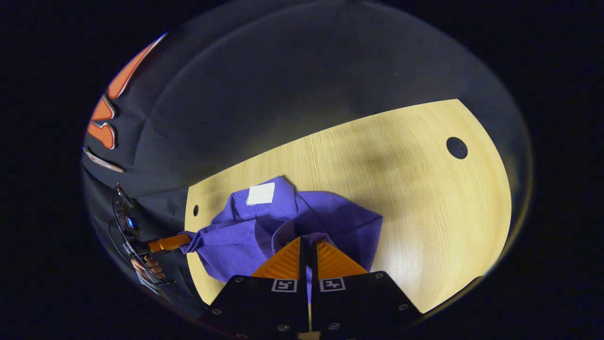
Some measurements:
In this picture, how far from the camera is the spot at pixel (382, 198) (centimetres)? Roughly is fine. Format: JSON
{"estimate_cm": 25}
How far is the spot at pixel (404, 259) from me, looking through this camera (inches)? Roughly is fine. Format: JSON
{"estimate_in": 7}
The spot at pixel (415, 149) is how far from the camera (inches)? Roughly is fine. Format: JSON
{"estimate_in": 10}
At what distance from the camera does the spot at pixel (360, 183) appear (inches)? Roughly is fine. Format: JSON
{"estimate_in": 11}
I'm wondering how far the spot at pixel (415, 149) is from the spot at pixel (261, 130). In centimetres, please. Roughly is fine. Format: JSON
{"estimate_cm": 34}
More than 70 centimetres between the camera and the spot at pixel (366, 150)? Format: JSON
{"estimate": false}
